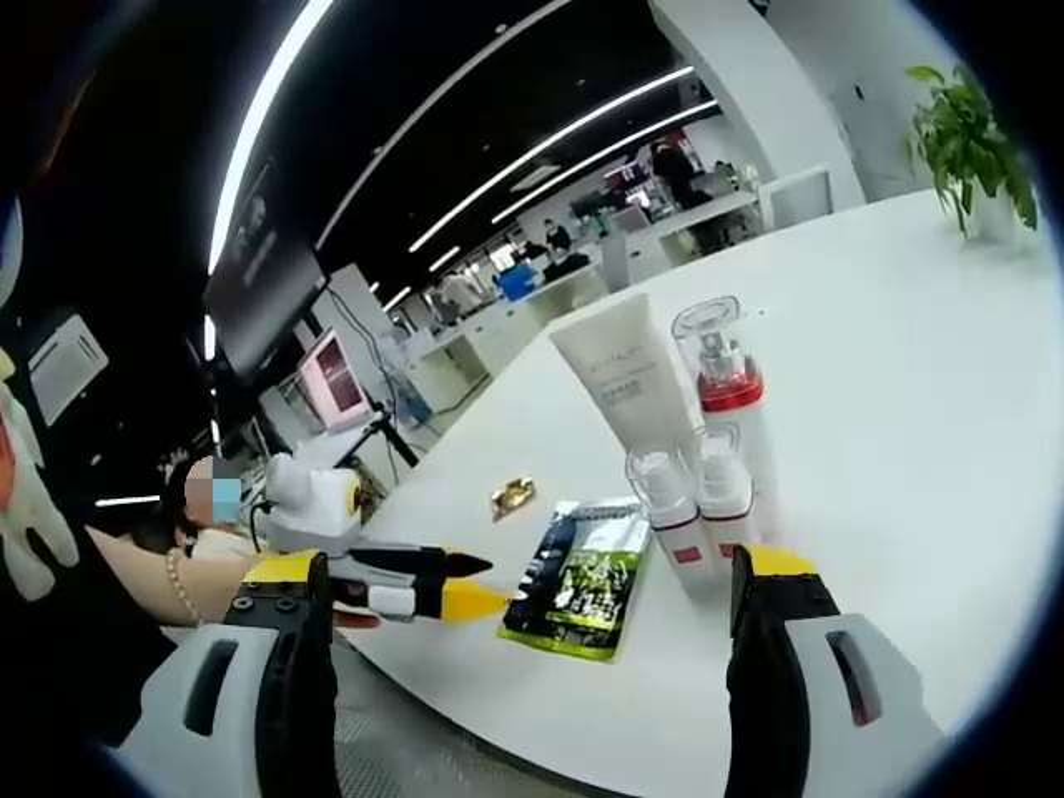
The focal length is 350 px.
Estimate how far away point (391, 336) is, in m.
4.109
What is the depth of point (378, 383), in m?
4.350
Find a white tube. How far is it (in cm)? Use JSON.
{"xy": [610, 348], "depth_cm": 19.2}
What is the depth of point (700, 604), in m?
0.188
